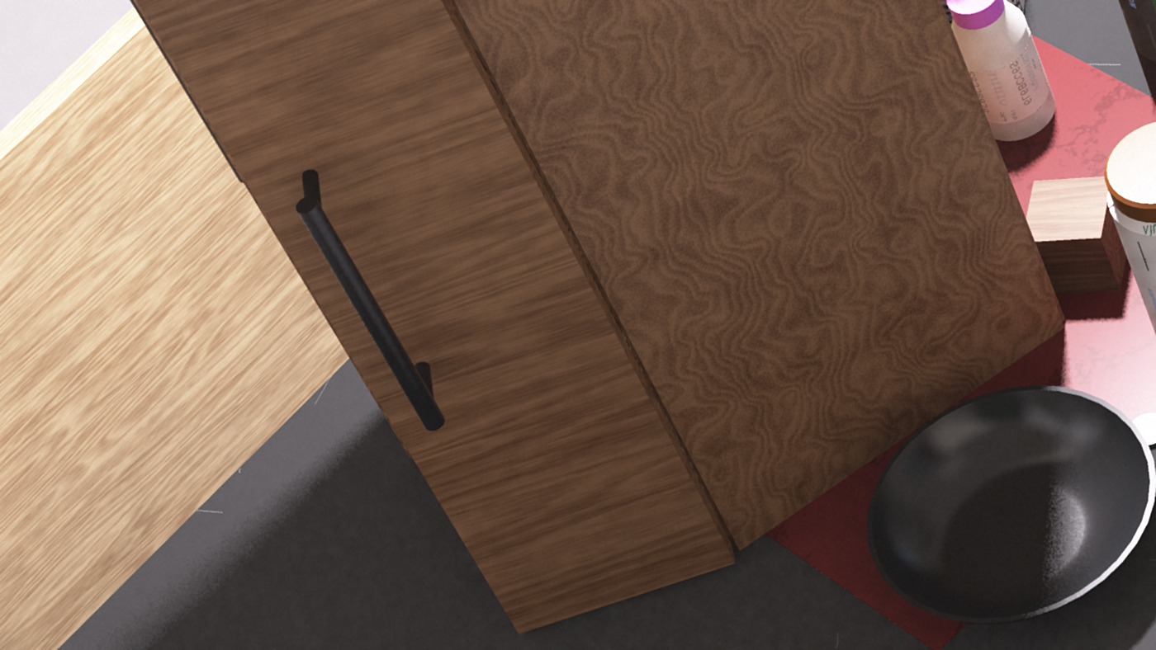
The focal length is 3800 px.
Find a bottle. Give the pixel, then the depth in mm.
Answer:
(1003, 67), 2142 mm

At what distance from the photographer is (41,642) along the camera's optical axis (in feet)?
8.103

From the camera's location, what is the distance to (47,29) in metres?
4.094

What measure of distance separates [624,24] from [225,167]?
2.168ft

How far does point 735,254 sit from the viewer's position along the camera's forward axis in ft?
6.335

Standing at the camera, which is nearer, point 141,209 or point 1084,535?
point 1084,535

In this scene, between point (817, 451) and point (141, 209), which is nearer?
point (817, 451)

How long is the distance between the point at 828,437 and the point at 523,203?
283 millimetres

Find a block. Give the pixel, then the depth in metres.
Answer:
(1077, 234), 2.059 metres

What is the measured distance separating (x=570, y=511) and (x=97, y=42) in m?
0.522

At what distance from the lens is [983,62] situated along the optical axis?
213.8 cm

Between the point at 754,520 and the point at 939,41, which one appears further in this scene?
the point at 754,520

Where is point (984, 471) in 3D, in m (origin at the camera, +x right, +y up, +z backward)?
(0.216, -0.078, -2.023)

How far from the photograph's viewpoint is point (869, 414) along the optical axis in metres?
2.044

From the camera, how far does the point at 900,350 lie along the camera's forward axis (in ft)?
6.652

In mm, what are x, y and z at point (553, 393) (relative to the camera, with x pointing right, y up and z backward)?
(-12, -35, -1936)

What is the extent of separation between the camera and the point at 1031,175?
2.162 metres

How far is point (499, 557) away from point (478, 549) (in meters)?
0.013

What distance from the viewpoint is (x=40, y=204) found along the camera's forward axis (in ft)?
7.650
